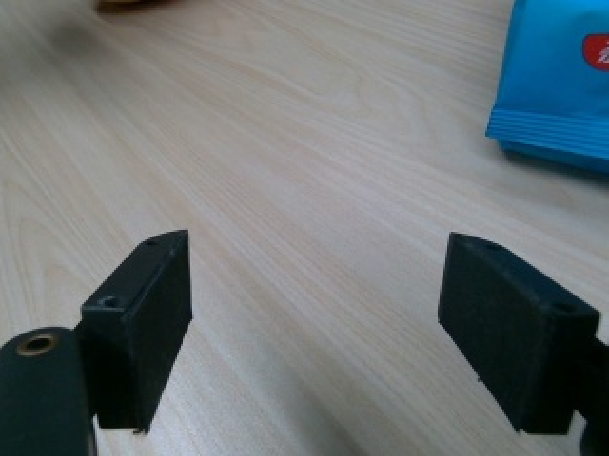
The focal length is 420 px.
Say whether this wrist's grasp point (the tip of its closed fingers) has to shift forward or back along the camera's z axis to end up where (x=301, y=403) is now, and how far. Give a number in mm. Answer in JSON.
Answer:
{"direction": "forward", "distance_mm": 20}

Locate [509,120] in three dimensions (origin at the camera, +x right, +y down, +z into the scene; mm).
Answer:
(75, -39, 156)

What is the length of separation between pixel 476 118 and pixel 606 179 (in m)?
0.056

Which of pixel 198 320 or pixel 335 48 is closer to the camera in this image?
pixel 198 320

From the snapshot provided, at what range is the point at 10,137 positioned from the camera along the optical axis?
255 mm

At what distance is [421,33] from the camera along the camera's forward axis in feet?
0.789

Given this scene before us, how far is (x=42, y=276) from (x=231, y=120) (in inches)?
4.80

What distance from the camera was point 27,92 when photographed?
288 mm

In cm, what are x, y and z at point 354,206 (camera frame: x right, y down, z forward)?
(2.1, -0.9, 17.6)

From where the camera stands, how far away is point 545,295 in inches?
2.84

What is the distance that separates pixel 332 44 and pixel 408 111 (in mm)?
79

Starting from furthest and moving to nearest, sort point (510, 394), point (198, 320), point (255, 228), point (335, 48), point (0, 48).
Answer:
point (0, 48) > point (335, 48) > point (255, 228) > point (198, 320) > point (510, 394)

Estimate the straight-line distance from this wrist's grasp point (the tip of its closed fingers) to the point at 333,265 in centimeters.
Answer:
4.9

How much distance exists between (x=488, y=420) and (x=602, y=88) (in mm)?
110

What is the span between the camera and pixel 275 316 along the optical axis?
152mm

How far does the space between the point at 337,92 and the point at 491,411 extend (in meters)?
0.165

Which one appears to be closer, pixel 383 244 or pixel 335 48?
pixel 383 244

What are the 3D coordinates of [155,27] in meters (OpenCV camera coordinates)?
(-0.115, -0.155, 0.310)

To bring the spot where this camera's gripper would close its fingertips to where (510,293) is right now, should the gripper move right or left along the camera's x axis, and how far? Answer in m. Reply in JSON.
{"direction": "right", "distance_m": 0.036}

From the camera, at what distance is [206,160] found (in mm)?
209

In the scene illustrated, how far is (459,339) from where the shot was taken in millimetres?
95

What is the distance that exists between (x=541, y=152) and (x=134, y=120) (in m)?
0.210

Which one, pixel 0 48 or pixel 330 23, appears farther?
pixel 0 48

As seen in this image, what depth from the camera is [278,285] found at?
0.159 metres

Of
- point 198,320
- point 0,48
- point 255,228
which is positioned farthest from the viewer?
point 0,48

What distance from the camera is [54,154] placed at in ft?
0.772

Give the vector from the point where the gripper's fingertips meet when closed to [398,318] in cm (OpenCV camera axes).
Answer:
(3.1, 2.4, 3.1)
